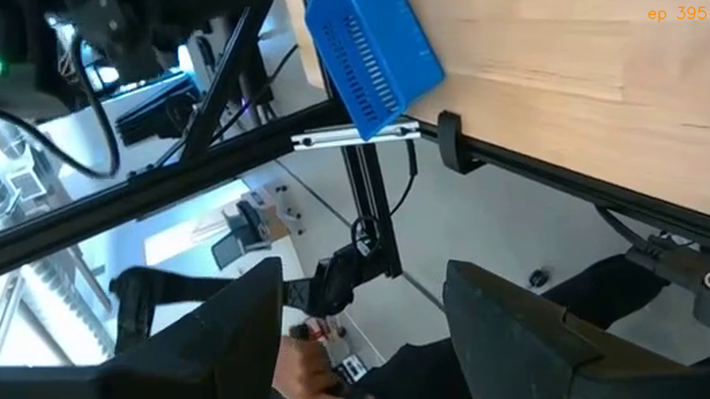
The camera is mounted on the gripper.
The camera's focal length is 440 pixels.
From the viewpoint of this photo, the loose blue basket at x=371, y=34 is 38 cm away.
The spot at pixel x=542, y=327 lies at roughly 7 cm from the camera.
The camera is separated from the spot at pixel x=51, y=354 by 417 cm.
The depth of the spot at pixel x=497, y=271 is 198 cm.
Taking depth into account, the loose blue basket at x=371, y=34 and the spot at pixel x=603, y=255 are 130 cm apart.
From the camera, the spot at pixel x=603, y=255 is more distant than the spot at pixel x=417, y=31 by 100 cm.
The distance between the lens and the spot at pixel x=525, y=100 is 34 cm.
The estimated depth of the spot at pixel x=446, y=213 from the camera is 218 cm.
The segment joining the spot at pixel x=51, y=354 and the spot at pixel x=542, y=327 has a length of 535 cm.
